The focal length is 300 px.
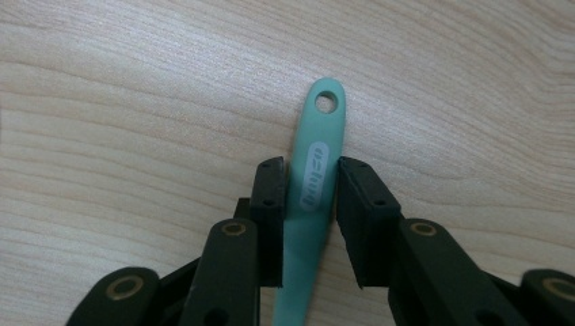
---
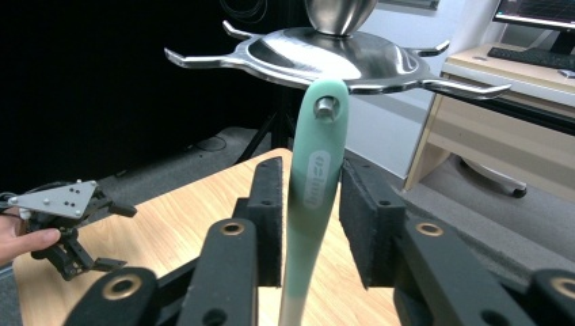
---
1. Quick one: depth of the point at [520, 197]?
65.7 in.
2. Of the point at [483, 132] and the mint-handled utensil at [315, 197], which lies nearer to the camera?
The mint-handled utensil at [315, 197].
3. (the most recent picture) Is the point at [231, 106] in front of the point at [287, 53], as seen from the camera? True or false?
False.
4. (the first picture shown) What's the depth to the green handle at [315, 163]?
3.5 in.
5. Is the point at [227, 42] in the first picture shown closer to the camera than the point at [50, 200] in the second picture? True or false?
True.
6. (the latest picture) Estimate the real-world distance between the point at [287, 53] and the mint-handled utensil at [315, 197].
2.2 in.
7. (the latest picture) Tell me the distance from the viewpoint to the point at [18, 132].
46.6 in.
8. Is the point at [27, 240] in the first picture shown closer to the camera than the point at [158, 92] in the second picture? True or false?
True.
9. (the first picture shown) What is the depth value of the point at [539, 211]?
4.5 in.
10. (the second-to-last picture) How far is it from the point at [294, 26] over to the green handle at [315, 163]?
2.1 in.
